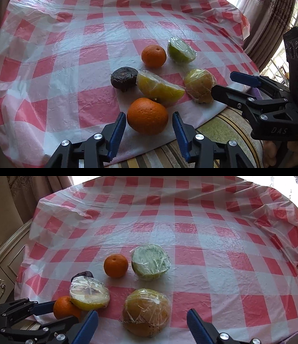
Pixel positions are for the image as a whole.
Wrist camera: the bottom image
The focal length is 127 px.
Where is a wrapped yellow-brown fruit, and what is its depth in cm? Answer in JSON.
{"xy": [145, 313], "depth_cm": 13.4}
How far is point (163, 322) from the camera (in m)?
0.139
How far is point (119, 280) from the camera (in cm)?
21.0
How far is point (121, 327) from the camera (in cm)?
15.6
